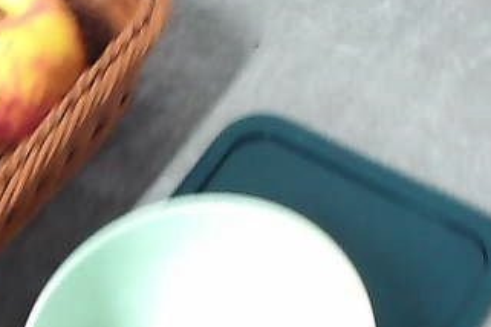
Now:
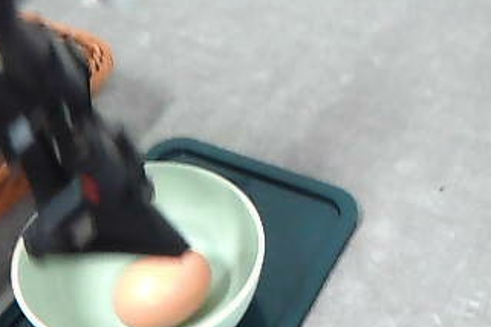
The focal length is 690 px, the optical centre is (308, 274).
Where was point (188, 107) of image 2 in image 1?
[278, 59]
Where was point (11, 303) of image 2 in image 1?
out of view
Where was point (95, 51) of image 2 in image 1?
out of view
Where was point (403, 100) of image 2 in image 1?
out of view
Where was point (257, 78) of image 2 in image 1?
[380, 11]
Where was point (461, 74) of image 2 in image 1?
out of view
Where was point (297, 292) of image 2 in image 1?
out of view
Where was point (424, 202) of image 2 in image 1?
out of view
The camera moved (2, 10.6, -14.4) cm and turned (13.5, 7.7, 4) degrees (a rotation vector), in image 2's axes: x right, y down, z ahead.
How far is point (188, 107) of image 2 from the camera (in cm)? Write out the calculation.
In image 1: (278, 59)
Lens distortion: small
With the camera's turn undone = (278, 59) rotated by (-13.5, -7.7, -4) degrees = (178, 232)
Disparity in y = 232 - 107 = 125 px
Pixels from centre = 232 - 274 = -42 px
Depth = (focal length * move down - pixels from centre * move ahead) / disparity = (690 * 10.6 - (-42) * (-14.4)) / 125 = (7314 - 604.8) / 125 = 6709.2 / 125 = 53.7 cm
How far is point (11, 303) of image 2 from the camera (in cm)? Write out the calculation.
In image 1: out of view, so can't triangulate
Depth: about 42.4 cm
